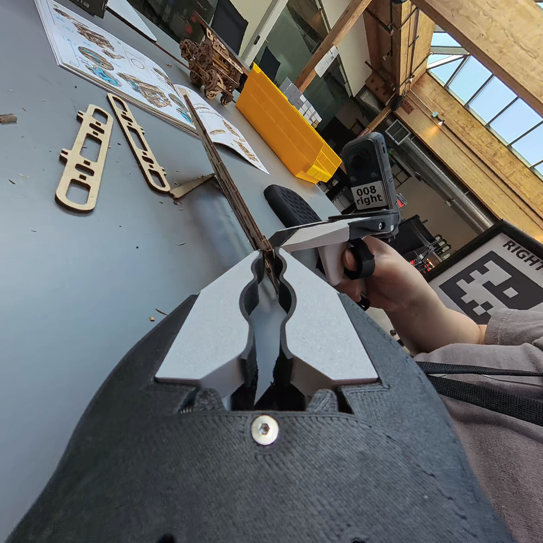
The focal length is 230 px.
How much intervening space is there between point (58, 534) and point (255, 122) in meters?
0.71

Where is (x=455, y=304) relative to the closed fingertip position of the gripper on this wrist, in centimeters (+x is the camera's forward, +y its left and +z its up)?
(47.8, -51.0, -10.5)

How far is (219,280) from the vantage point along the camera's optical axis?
104 mm

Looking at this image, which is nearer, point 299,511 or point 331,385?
point 299,511

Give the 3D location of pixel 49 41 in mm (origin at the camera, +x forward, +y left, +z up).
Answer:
(203, 198, 205)

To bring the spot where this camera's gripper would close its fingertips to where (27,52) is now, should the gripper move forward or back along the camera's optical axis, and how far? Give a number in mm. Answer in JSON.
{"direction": "forward", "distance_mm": 22}

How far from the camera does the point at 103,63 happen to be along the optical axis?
0.24 m

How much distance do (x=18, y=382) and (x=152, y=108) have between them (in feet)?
0.94

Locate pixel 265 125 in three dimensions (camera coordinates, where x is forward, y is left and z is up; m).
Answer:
(0.588, 0.015, 0.378)

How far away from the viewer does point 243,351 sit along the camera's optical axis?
7.2 centimetres

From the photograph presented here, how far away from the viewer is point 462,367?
0.20m

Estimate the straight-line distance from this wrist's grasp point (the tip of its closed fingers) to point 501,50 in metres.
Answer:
4.95

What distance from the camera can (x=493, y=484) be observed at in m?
0.13

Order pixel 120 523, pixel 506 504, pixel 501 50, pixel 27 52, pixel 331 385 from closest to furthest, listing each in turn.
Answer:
pixel 120 523, pixel 331 385, pixel 506 504, pixel 27 52, pixel 501 50

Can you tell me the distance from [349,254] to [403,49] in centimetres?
734.4

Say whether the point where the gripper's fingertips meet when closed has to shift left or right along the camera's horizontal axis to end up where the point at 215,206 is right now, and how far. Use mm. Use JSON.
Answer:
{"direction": "left", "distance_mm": 56}

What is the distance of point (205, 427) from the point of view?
0.166 feet

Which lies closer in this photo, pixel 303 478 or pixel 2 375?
pixel 303 478

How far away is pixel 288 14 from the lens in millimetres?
4392

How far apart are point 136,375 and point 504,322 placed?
1.275ft

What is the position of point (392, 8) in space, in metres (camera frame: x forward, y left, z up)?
(4.403, -2.342, 5.086)

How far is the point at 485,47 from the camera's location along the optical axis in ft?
9.81

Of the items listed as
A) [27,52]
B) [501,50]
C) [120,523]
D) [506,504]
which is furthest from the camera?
[501,50]

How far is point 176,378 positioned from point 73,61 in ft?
0.99

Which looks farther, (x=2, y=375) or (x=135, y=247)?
(x=135, y=247)

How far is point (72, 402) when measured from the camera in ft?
0.26

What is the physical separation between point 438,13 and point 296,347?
207.76 inches
